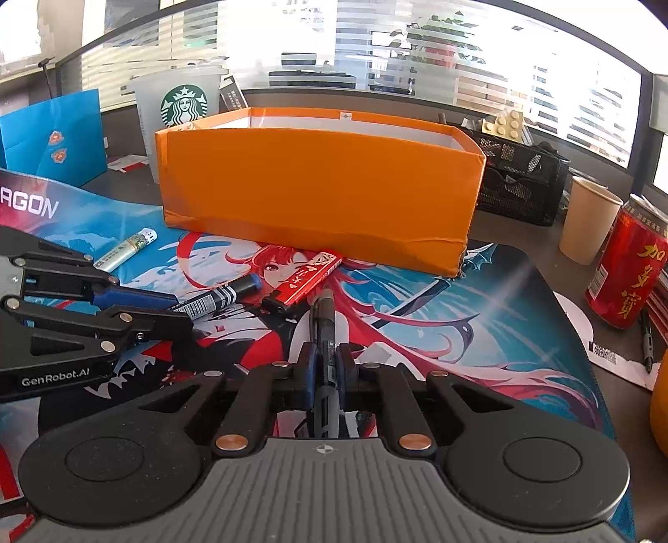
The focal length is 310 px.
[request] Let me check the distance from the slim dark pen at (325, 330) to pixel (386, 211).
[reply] about 110 mm
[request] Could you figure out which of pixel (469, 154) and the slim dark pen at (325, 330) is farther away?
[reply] pixel (469, 154)
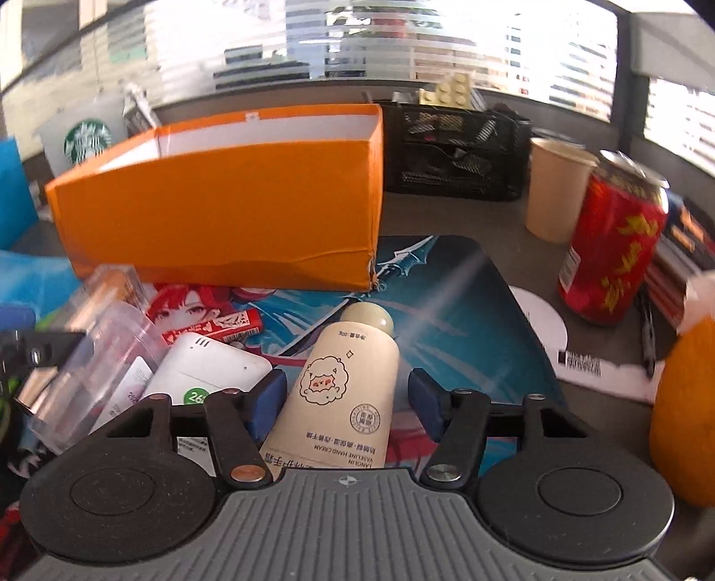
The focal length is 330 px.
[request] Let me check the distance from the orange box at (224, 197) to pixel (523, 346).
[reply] about 204 mm
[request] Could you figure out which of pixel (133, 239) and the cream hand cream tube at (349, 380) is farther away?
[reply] pixel (133, 239)
